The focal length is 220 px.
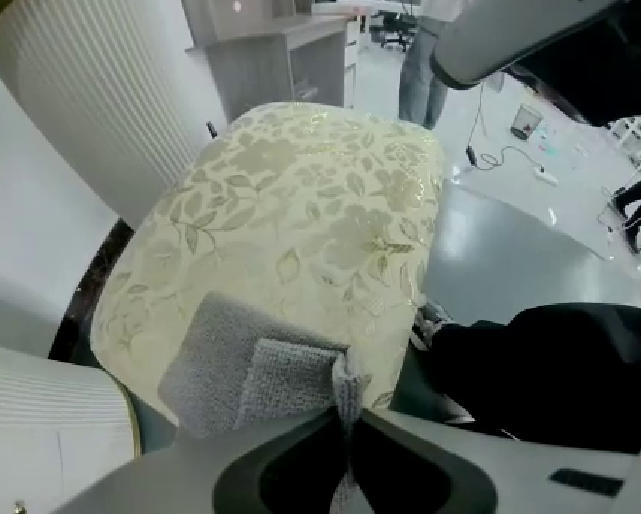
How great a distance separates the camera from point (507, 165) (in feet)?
4.310

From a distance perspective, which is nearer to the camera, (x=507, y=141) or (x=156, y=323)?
(x=156, y=323)

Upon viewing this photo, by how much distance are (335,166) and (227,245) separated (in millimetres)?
104

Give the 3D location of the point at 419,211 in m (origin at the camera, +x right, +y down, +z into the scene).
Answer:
(0.072, -0.036, 0.160)

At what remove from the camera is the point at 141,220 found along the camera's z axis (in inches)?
17.12

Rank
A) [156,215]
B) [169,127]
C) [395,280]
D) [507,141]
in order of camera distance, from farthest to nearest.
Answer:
[507,141]
[169,127]
[156,215]
[395,280]

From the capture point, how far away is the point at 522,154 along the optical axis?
1401mm

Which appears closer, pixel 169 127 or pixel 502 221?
pixel 169 127

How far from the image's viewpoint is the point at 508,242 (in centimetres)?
61.3

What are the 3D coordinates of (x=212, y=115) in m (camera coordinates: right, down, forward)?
(-0.513, -0.684, 0.992)

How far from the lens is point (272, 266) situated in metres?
0.142

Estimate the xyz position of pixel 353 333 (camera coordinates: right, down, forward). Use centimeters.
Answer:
(1.8, 4.2, 11.7)

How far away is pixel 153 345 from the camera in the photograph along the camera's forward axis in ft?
0.410

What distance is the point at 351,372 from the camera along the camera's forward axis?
0.093 metres

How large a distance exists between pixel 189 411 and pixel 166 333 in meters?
0.051

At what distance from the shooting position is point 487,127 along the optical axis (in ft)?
5.229

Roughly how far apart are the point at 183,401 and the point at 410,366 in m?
0.491

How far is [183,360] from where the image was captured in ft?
0.404

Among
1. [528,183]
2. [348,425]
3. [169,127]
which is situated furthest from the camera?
[528,183]

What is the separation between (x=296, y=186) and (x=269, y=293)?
0.290 ft

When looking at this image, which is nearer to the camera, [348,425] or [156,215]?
[348,425]

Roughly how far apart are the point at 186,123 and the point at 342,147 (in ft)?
1.277

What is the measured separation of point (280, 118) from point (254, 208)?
134 millimetres
